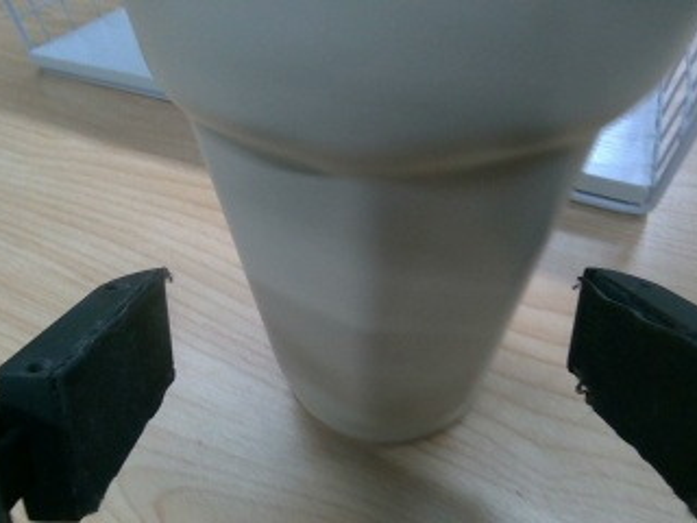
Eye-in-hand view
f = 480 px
The camera sees the cup at pixel (388, 271) at a depth of 8 cm.
The distance between the lens and point (414, 201) is 7 cm.
Point (467, 223) has a depth from the camera of 8 cm.
Along the camera's viewing axis, point (192, 138) is 27 cm out.
The distance from the camera to point (523, 471) is 14 cm.
The distance from the camera to point (218, 469) is 14 cm.
The depth at point (650, 144) is 22 cm.
